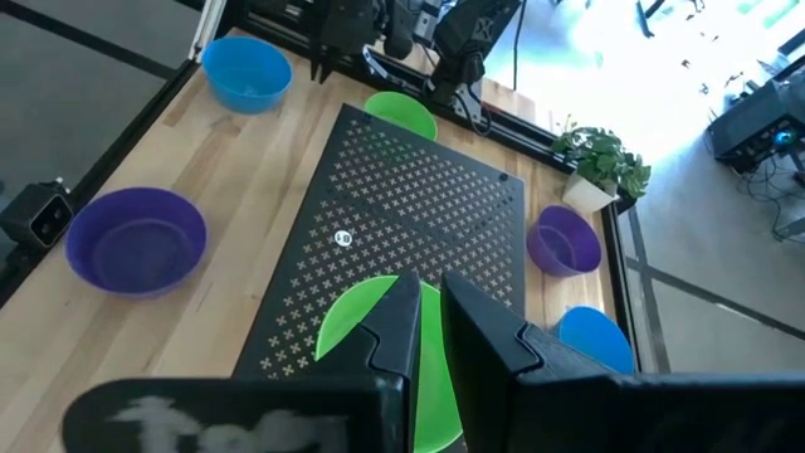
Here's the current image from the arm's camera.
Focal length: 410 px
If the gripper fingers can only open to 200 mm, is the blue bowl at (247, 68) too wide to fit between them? No
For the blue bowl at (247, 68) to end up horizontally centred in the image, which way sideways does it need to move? Right
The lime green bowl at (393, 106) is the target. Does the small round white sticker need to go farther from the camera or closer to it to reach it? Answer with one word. Farther
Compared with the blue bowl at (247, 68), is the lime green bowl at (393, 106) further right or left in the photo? Right
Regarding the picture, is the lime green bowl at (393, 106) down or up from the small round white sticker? Up
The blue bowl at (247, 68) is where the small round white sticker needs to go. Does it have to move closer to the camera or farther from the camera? Farther
